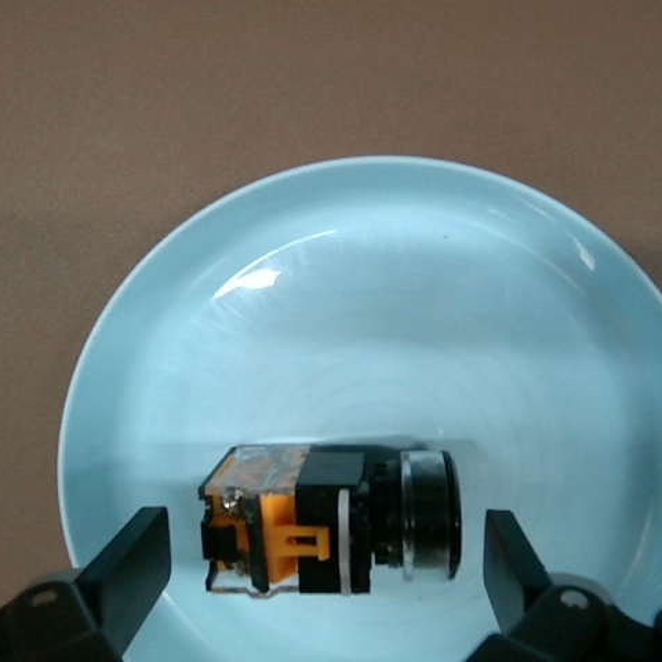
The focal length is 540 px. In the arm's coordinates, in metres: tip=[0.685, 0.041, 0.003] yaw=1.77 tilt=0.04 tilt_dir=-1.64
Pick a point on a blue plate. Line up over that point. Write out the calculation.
Blue plate: at (384, 276)
Going straight down, the gripper lands at: (326, 539)
Offset right in the image ≈ 0.019 m
Offset up in the image ≈ 0.080 m
Image right, in the arm's axes = (cos(yaw), sin(yaw)) = (cos(1.77), sin(1.77)) = (-0.198, 0.980)
Image up, in the arm's axes = (-sin(yaw), cos(yaw)) = (-0.980, -0.198)
Move = offset right × image right + offset up × image up = 0.019 × (-0.198, 0.980) + 0.080 × (-0.980, -0.198) = (-0.082, 0.003) m
Goal = tip + move = (0.685, 0.041) + (-0.082, 0.003) = (0.603, 0.044) m
Length of the move = √((-0.082)² + 0.003²) = 0.082 m
Lined up to begin with (within 0.02 m)? 0.082 ≥ 0.02, so no
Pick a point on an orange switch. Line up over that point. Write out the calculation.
Orange switch: at (331, 522)
Going straight down, the gripper lands at: (326, 539)
Offset right in the image ≈ 0.006 m
Offset up in the image ≈ 0.017 m
Image right, in the arm's axes = (cos(yaw), sin(yaw)) = (cos(1.77), sin(1.77)) = (-0.198, 0.980)
Image up, in the arm's axes = (-sin(yaw), cos(yaw)) = (-0.980, -0.198)
Move = offset right × image right + offset up × image up = 0.006 × (-0.198, 0.980) + 0.017 × (-0.980, -0.198) = (-0.018, 0.003) m
Goal = tip + move = (0.685, 0.041) + (-0.018, 0.003) = (0.667, 0.044) m
Length of the move = √((-0.018)² + 0.003²) = 0.018 m
Lined up to begin with (within 0.02 m)? 0.018 < 0.02, so yes
